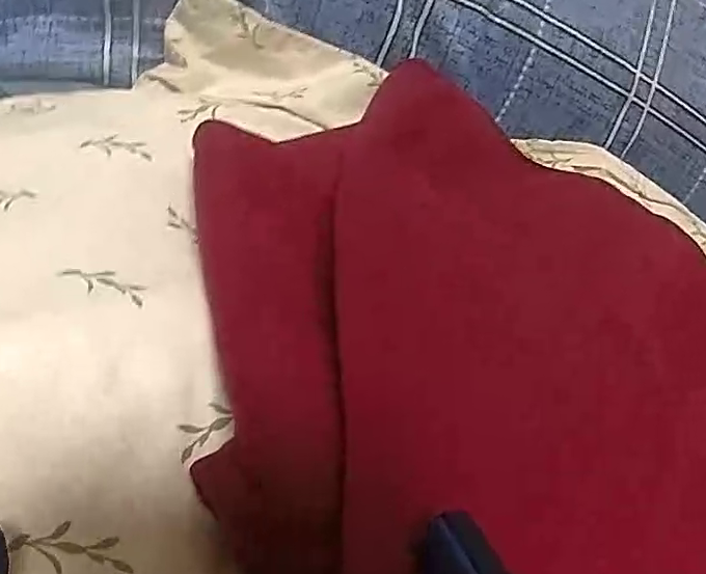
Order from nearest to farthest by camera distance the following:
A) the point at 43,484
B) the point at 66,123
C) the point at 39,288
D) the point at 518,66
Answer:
the point at 43,484
the point at 39,288
the point at 66,123
the point at 518,66

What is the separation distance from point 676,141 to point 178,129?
0.335 meters

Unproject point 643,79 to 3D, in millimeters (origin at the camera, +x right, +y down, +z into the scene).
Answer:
(197, -136, 381)

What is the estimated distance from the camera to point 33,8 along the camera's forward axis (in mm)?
302

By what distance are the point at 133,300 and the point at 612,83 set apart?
13.15 inches

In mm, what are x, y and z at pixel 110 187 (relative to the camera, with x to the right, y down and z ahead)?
(-87, -38, 222)

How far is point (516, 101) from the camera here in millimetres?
374

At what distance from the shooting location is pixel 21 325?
16.2 centimetres

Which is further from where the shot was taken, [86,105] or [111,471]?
[86,105]

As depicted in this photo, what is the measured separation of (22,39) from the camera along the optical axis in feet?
1.005

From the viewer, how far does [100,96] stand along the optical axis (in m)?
0.272

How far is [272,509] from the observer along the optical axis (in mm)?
136

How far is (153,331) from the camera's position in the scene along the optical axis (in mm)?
175

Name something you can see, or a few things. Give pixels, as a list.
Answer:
- dark red cloth (548, 410)

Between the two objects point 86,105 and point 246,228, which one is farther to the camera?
point 86,105

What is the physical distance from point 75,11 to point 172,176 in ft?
0.508

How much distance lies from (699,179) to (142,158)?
383mm

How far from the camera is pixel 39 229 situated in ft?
0.635
